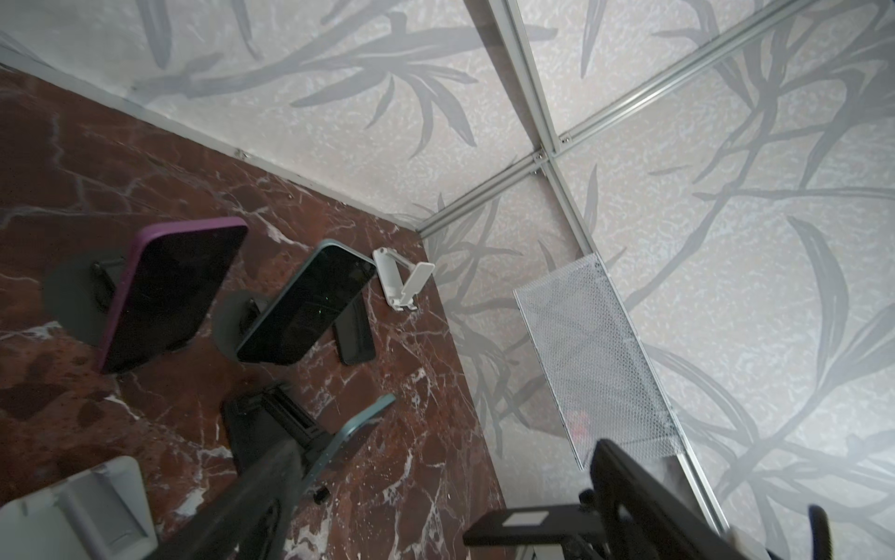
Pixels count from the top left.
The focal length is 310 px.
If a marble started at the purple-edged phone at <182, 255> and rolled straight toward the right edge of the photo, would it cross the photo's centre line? yes
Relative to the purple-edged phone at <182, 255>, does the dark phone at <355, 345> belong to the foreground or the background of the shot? the background
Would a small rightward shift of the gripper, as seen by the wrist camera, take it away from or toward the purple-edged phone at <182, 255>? away from
